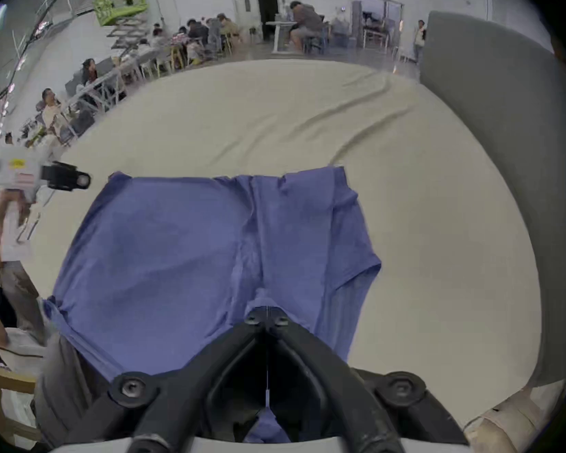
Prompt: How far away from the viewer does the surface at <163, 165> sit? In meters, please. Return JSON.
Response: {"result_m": 0.369}

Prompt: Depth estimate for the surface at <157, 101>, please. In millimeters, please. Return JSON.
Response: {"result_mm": 629}

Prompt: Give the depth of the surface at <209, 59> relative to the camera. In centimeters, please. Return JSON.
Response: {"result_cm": 312.5}

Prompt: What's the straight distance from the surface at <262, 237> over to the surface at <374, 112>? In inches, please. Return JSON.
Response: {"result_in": 19.5}

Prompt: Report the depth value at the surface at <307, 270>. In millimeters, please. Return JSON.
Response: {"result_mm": 235}

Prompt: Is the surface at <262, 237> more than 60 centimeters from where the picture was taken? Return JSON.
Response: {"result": false}

